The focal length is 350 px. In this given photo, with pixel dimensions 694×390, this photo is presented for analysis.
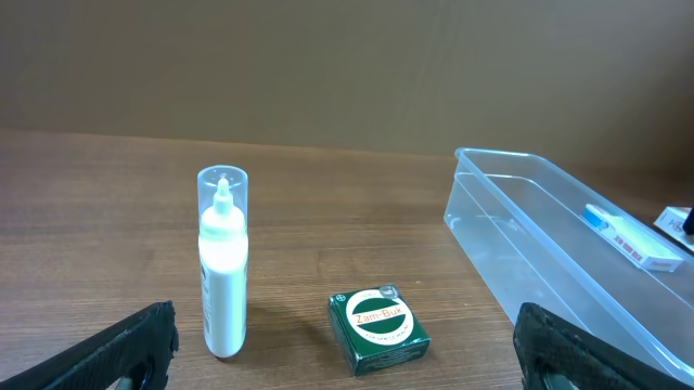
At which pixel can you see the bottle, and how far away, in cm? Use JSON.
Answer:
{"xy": [222, 265], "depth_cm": 21.2}

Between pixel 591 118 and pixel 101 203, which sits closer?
pixel 101 203

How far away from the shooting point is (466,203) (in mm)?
419

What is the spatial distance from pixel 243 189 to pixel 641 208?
69.8 centimetres

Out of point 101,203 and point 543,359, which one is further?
point 101,203

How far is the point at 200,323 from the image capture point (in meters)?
0.282

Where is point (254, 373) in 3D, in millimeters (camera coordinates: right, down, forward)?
(-68, 129, 254)

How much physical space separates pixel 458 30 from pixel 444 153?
21.9cm

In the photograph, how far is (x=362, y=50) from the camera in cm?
55.6

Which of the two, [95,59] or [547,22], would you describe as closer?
[95,59]

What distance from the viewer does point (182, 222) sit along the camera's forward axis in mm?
389

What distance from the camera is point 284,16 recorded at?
0.512m

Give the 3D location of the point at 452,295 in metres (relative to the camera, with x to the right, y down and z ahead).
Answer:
(0.106, 0.101, 0.356)

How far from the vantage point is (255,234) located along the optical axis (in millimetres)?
392

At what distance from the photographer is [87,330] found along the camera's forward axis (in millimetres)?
262

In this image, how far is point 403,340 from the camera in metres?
0.270

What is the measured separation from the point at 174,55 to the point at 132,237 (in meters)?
0.294

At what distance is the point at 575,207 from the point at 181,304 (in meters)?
0.430
